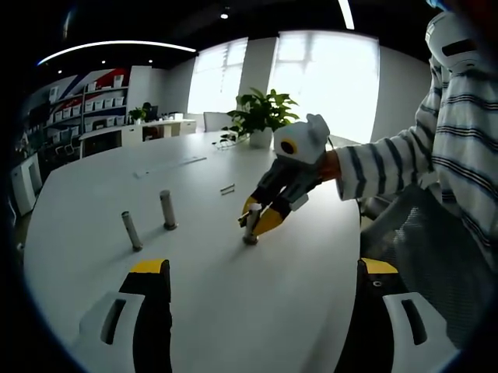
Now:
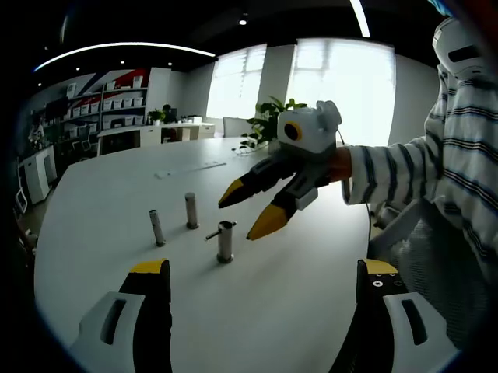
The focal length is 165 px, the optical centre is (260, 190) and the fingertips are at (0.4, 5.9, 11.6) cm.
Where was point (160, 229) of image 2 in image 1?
[135, 232]
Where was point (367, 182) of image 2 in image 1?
[357, 179]
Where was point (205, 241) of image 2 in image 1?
[187, 241]
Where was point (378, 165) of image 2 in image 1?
[365, 163]
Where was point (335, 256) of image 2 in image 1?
[328, 250]
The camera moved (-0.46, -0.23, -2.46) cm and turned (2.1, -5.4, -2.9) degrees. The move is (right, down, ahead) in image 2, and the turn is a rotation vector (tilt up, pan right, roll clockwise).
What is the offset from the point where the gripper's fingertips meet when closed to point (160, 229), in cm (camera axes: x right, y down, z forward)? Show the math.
Same point in image 1: (135, 232)
Lens distortion: too large to triangulate
Estimated depth ≈ 21.8 cm
Right of the camera ≈ -15.5 cm
Down from the camera ≈ 6.1 cm
Offset = (right, down, depth) − fingertips = (-15.5, 6.1, 21.8) − (0.4, 5.9, 11.6) = (-15.9, 0.2, 10.2) cm
Would the fingertips close on that exact spot? no
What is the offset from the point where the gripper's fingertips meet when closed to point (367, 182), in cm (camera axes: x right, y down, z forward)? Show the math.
Same point in image 1: (357, 179)
Lens distortion: too large to triangulate
Estimated depth ≈ 22.0 cm
Right of the camera ≈ 16.8 cm
Down from the camera ≈ -1.3 cm
Offset = (right, down, depth) − fingertips = (16.8, -1.3, 22.0) − (0.4, 5.9, 11.6) = (16.4, -7.2, 10.4) cm
Would the fingertips close on that exact spot? no
